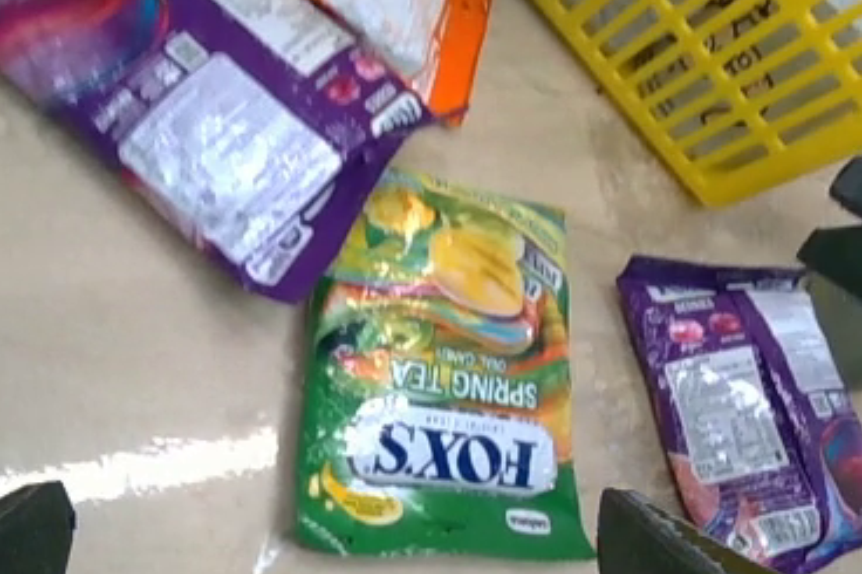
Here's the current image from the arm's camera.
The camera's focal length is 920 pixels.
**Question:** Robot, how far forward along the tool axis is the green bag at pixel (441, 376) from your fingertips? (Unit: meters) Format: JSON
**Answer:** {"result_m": 0.151}

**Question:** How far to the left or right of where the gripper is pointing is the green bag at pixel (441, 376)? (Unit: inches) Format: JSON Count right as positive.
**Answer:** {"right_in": 1.3}

